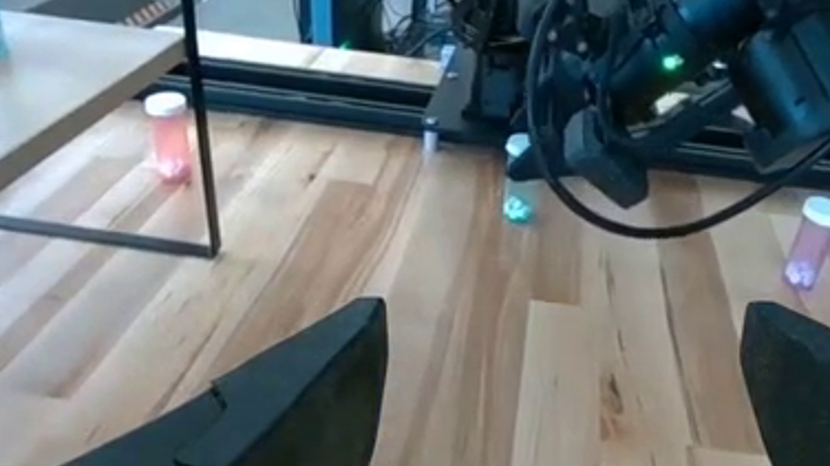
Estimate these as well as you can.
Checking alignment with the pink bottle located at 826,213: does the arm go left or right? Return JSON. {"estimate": "right"}
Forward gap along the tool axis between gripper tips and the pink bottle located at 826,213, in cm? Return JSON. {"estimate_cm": 34.8}
